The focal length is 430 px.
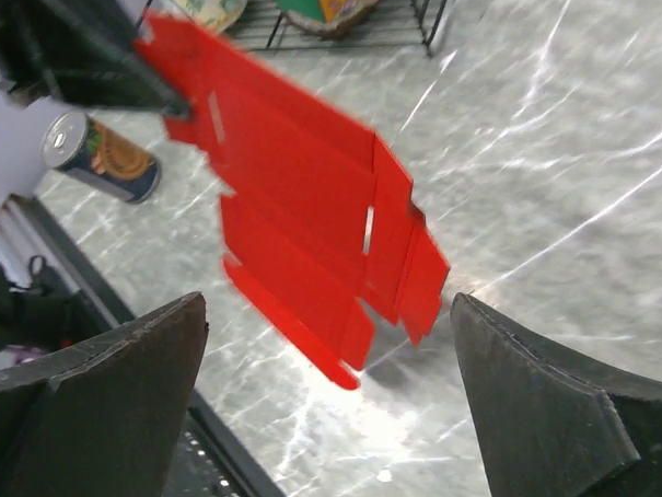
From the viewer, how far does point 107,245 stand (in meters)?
0.57

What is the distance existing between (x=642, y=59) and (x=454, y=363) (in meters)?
0.29

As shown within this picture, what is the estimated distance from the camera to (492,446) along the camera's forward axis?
0.11 meters

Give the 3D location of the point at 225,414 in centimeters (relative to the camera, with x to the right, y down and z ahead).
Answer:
(-10.1, 16.0, 41.5)

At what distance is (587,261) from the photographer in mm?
319

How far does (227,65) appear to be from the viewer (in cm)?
21.8

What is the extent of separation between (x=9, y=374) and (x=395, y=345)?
0.31m

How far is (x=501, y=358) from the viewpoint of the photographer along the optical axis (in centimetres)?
10.0

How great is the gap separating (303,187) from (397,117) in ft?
0.77

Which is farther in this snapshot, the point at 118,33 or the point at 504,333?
the point at 118,33

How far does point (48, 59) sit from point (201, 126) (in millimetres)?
89

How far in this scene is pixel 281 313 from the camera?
34.9 centimetres

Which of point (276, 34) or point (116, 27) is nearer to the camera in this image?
point (116, 27)

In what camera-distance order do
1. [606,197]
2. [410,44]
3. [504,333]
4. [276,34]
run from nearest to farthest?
1. [504,333]
2. [606,197]
3. [410,44]
4. [276,34]

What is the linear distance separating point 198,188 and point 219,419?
0.27m

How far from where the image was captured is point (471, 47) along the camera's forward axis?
16.52 inches

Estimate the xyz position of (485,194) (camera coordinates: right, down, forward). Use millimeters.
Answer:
(134, -47, 369)

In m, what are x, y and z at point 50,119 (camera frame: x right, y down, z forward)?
(-0.439, -0.202, 0.682)

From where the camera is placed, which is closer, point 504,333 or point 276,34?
point 504,333

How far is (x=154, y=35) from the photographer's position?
0.24m

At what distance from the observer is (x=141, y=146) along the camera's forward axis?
600mm

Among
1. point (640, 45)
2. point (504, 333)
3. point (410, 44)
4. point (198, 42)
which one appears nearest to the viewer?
point (504, 333)

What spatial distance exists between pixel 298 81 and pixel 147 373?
1.515 ft
